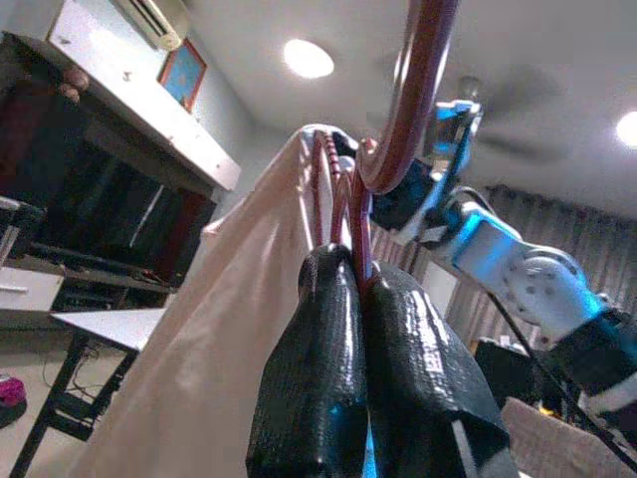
- So is the spot at pixel x=335, y=266 further from the camera than 1.6 inches, would you say? Answer yes or no.
- Yes
- Estimate the distance between the camera and the spot at pixel x=588, y=299. A rough figure will do.
- Approximately 12 inches
- From where this photo was taken, how far away is the spot at pixel x=441, y=215? A rough figure will do.
- Approximately 13 inches
- Which object, the spot at pixel x=123, y=390 or the spot at pixel x=615, y=360, has more distance to the camera?
- The spot at pixel x=615, y=360
- What's the distance between the spot at pixel x=123, y=390 and the spot at pixel x=441, y=215? A rough figure will do.
- Approximately 10 inches
